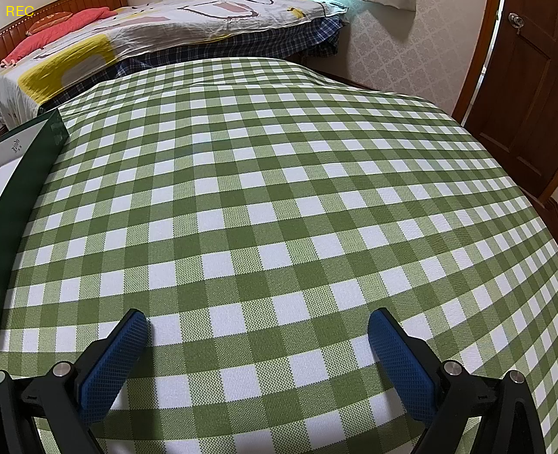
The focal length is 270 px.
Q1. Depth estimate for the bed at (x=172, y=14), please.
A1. The bed at (x=172, y=14) has a depth from the camera of 547 mm.

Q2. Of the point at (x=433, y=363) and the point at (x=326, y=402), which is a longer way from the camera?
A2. Comparing the point at (x=433, y=363) with the point at (x=326, y=402), the object at greater depth is the point at (x=326, y=402).

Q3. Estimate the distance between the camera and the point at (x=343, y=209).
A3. The depth of the point at (x=343, y=209) is 158 mm.

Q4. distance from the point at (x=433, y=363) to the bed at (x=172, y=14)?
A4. The bed at (x=172, y=14) lies at a distance from the point at (x=433, y=363) of about 892 mm.

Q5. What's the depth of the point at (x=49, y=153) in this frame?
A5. The estimated depth of the point at (x=49, y=153) from the camera is 167 mm.

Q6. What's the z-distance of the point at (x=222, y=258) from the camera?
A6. From the lens, the point at (x=222, y=258) is about 132 mm away.

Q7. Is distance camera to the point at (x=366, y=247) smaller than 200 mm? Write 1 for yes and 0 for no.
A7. 1

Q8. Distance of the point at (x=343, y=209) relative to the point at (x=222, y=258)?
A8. The point at (x=343, y=209) lies at a distance from the point at (x=222, y=258) of about 77 mm.

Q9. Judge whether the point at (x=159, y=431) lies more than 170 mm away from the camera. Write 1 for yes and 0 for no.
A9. 0

